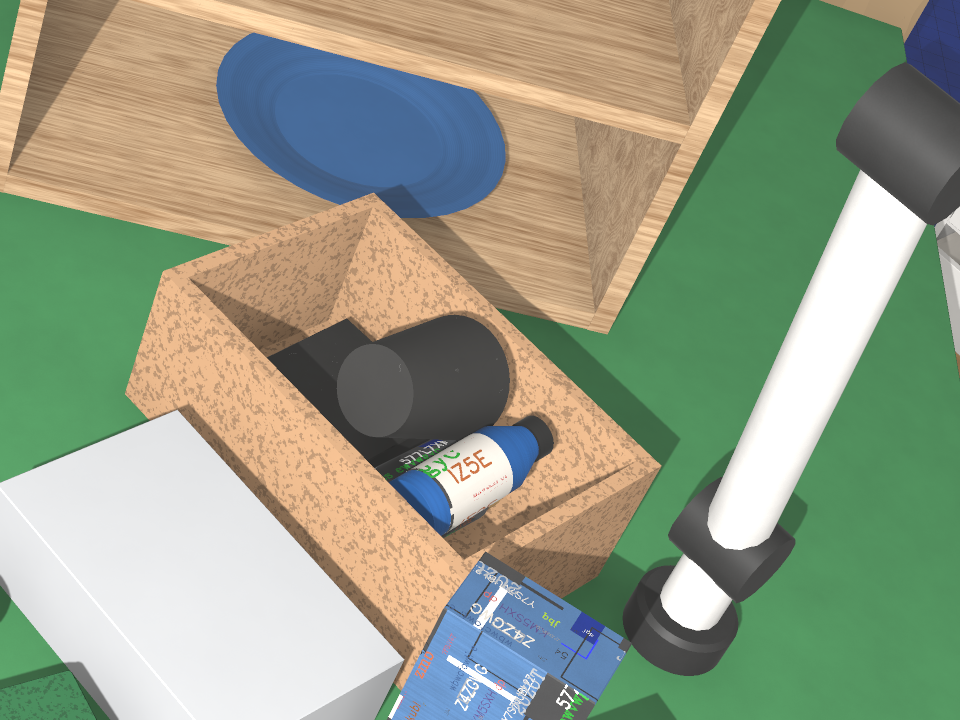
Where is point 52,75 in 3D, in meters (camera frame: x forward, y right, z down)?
(1.634, -0.342, -0.228)

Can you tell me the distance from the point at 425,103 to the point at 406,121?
33mm

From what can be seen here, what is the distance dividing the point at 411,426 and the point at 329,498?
0.233ft

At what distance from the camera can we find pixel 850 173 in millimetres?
1960

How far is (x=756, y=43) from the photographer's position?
1.471 meters

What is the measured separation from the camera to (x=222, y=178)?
161.3 cm

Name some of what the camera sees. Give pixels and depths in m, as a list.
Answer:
- cup [426, 381]: 1.325 m
- bottle [474, 472]: 1.338 m

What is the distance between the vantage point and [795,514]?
5.196 ft

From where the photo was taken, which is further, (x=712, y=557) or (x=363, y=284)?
(x=363, y=284)

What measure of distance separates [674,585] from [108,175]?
54.0 cm

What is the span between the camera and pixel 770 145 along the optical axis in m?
1.948

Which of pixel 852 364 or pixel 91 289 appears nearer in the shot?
pixel 852 364

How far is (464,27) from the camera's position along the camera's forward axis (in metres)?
1.514

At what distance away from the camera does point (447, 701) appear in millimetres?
1203

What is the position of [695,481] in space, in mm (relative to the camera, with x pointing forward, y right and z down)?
(1572, 166, 94)

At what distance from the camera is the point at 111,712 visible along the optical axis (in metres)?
1.237

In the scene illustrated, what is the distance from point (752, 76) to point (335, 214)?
0.699 metres

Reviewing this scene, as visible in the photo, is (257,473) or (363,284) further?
(363,284)
